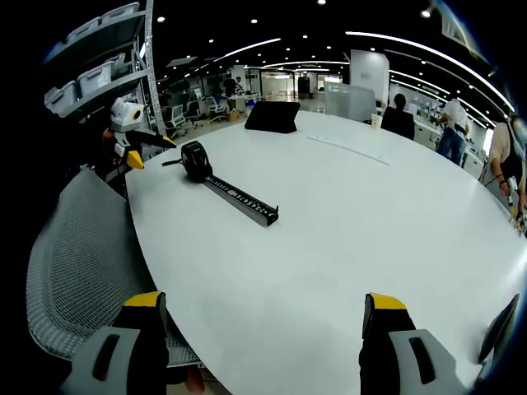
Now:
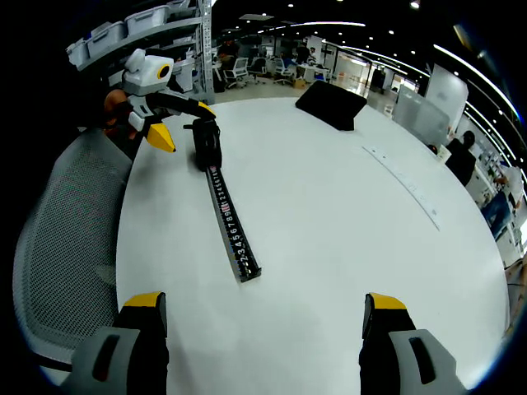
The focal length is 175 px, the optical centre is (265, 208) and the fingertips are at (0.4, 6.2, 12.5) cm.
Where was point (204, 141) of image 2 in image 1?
[193, 162]
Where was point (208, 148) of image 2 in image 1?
[197, 166]
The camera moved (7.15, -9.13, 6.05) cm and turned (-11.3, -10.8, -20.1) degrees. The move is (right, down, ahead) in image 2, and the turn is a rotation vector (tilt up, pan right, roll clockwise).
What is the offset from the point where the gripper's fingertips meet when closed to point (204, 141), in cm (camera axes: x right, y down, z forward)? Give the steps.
In image 1: (193, 162)
Lens distortion: small
Without the rotation = (193, 162) rotated by (11.3, 10.8, 20.1) degrees = (251, 109)
Parallax in x = 251 - 204 = 47 px
Pixels from centre = 251 - 265 = -14 px
Depth = (focal length · move right - pixels from centre · move ahead) / parallax = (175 · 7.15 - (-14) · 6.05) / 47 = (1251.25 - (-84.7)) / 47 = 1335.95 / 47 = 28.4 cm
Right of the camera ≈ -10.8 cm
Down from the camera ≈ -11.9 cm
From the fingertips = (right, down, depth) - fingertips = (-10.8, -11.9, 28.4) - (0.4, 6.2, 12.5) = (-11.2, -18.1, 15.9) cm
Is that point where the fingertips would close? no
